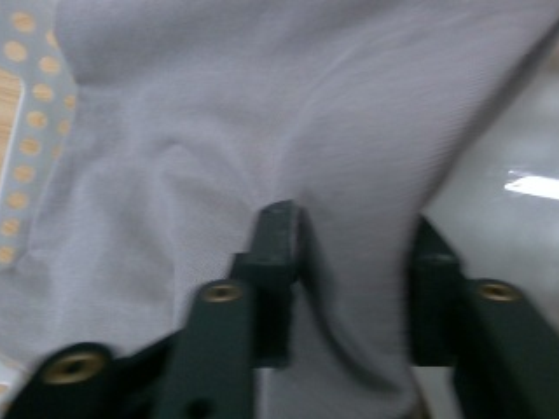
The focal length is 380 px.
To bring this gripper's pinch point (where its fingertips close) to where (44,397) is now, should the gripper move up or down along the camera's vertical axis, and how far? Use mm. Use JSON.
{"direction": "down", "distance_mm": 18}

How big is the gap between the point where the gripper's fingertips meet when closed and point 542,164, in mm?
70

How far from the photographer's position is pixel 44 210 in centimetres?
20.4

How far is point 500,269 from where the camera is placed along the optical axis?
117 millimetres

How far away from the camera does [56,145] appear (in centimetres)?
20.8

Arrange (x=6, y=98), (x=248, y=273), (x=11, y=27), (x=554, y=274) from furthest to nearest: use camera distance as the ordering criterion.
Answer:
1. (x=6, y=98)
2. (x=11, y=27)
3. (x=554, y=274)
4. (x=248, y=273)

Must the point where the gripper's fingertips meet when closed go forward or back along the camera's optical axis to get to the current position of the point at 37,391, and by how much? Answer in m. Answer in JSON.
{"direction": "back", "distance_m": 0.055}

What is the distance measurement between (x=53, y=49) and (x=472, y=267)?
0.722 feet

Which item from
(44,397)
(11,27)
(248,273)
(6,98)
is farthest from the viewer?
(6,98)

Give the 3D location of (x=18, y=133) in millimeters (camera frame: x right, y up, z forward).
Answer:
(-129, 38, 196)

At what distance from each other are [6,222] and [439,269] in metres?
0.21

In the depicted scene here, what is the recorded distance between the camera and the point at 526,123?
0.385 feet

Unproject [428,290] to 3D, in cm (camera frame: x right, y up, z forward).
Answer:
(2.9, -1.6, 7.2)

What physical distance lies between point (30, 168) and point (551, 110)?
0.757 feet

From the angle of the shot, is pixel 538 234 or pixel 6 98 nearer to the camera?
pixel 538 234

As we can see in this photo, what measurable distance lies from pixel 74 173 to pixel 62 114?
35mm

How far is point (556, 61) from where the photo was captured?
115 mm

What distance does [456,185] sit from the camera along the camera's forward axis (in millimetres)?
126

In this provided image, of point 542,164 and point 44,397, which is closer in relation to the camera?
point 44,397

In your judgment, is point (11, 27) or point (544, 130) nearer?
point (544, 130)

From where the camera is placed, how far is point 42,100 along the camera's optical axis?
0.20 meters

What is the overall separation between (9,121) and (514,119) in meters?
0.30

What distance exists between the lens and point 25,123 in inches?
7.76

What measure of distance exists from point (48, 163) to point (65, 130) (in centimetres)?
2.0

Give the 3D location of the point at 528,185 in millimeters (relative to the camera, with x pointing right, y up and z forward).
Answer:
(80, 8, 115)

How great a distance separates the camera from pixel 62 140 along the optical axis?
8.15 inches

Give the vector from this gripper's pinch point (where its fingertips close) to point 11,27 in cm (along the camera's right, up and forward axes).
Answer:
(-14.2, 9.4, 7.4)
